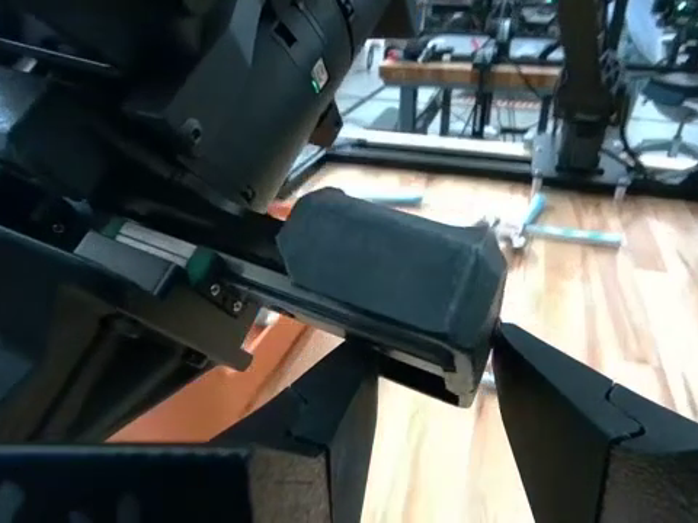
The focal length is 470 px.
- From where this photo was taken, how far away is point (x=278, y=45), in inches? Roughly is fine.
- Around 5 in.
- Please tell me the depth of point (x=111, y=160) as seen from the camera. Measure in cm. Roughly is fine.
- About 10 cm from the camera.
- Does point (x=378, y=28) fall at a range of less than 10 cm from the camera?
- No.
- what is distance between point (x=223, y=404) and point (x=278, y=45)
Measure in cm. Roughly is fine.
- They're about 23 cm apart.
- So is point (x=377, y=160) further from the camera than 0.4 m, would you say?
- Yes.
